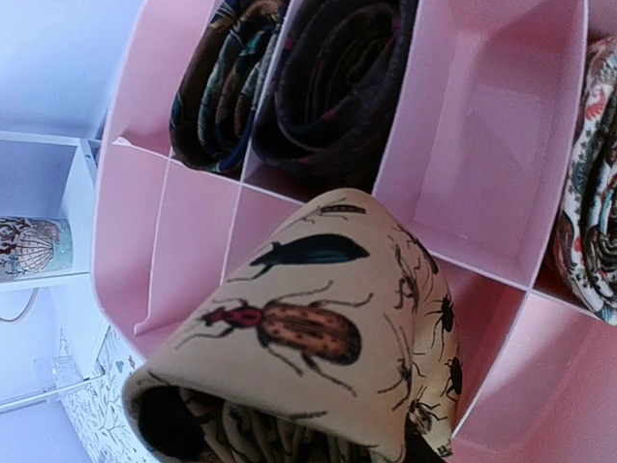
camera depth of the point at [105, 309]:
0.200 metres
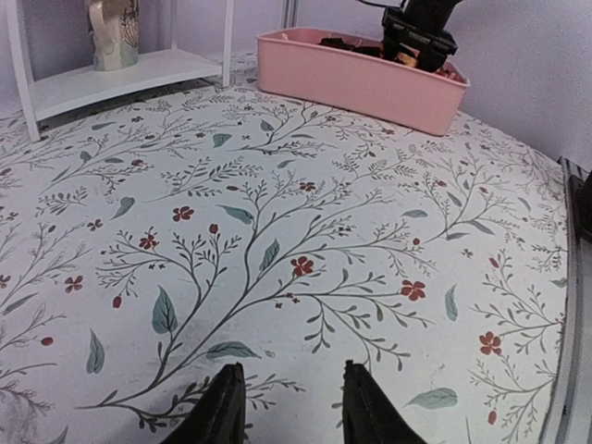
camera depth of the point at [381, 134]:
0.369 metres
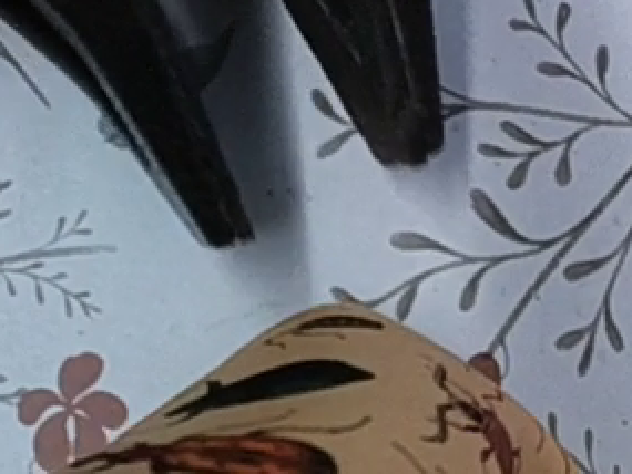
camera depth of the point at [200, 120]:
0.095 metres
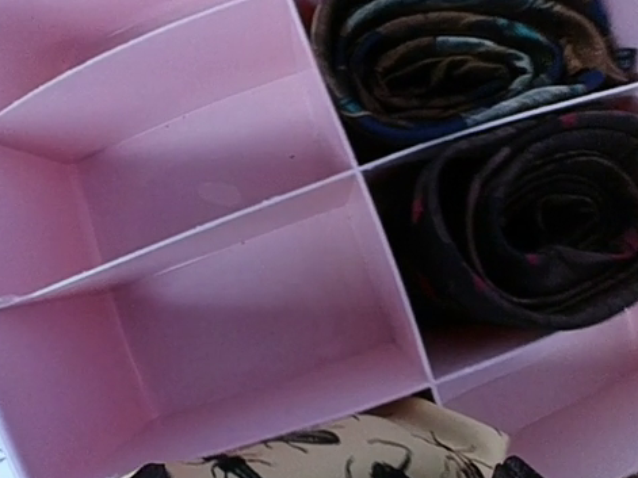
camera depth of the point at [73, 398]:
0.134 metres
